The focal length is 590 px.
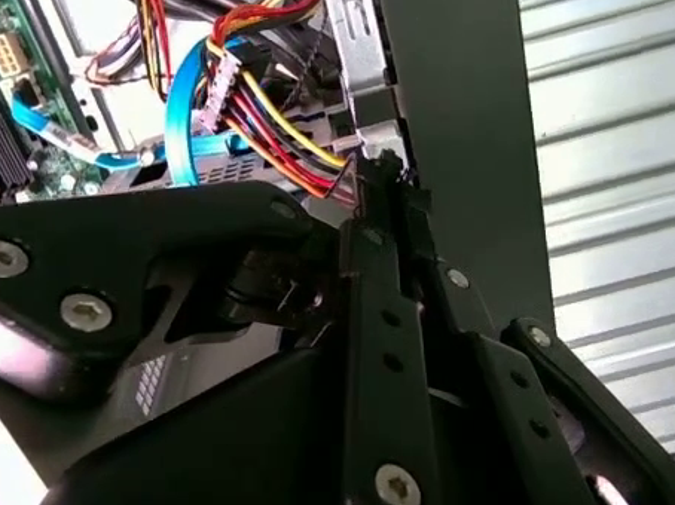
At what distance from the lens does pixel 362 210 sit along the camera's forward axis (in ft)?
0.455

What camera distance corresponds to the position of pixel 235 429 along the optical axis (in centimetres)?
7.1

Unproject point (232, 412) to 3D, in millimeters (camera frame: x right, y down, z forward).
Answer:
(-13, 20, 74)

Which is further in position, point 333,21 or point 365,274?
point 333,21

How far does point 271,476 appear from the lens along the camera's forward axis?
0.068 m

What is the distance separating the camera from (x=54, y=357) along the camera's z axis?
2.61 inches

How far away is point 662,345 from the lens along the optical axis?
1.426ft

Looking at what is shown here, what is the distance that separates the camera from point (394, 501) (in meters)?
0.063

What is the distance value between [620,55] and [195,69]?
0.886 feet

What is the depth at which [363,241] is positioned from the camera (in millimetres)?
126

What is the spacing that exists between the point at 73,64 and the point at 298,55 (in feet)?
0.430

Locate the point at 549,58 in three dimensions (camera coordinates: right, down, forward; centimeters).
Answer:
(12.1, -11.1, 33.6)

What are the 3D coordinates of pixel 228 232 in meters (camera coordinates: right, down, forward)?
(-0.019, -0.003, 0.101)

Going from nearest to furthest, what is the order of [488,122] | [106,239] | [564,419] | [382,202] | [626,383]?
[106,239] < [564,419] < [382,202] < [488,122] < [626,383]

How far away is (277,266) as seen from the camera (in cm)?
11.3

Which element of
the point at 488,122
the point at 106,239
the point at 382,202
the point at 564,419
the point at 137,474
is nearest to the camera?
the point at 137,474

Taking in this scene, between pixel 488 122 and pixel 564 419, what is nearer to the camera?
pixel 564 419

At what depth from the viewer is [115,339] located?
0.070m

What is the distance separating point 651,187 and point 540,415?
1.123 ft

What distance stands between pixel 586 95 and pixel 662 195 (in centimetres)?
9.0

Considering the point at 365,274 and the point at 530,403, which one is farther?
the point at 365,274

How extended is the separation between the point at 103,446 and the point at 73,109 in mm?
296

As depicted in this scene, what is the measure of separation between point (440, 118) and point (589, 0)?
0.215 meters
